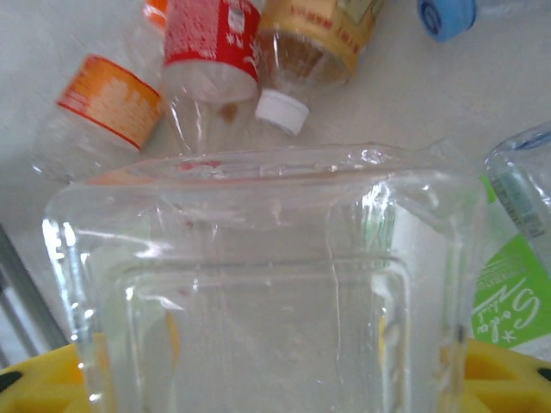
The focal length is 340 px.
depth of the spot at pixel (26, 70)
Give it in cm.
30.5 cm
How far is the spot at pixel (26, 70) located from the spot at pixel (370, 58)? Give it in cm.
30.2 cm
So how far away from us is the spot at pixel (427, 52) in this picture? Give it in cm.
21.7 cm
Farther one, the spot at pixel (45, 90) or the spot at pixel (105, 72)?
the spot at pixel (45, 90)
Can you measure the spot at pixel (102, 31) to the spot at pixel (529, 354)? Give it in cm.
36.1 cm
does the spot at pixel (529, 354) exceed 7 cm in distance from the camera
yes
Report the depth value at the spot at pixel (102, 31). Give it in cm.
28.7 cm
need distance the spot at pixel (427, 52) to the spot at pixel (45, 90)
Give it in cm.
31.3 cm
